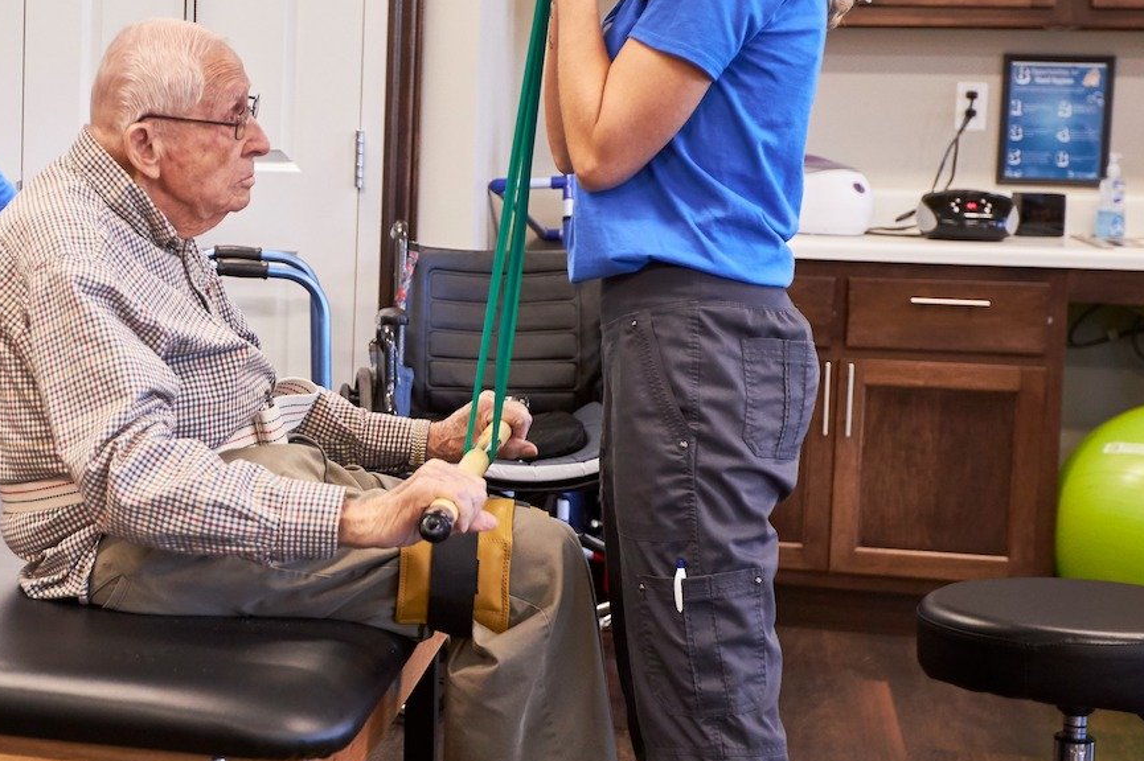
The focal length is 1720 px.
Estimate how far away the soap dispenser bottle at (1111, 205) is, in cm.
414.1
